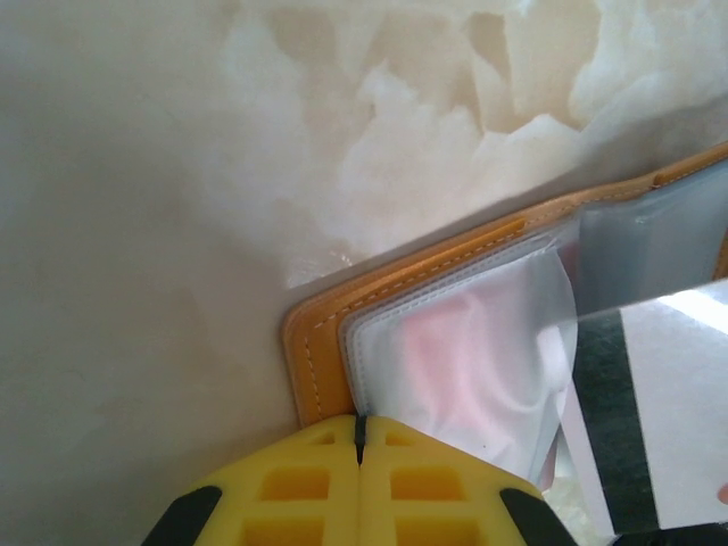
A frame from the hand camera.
Is the TCP nearer the striped card @ (660, 387) or the pink card @ (438, 341)?
Answer:
The pink card.
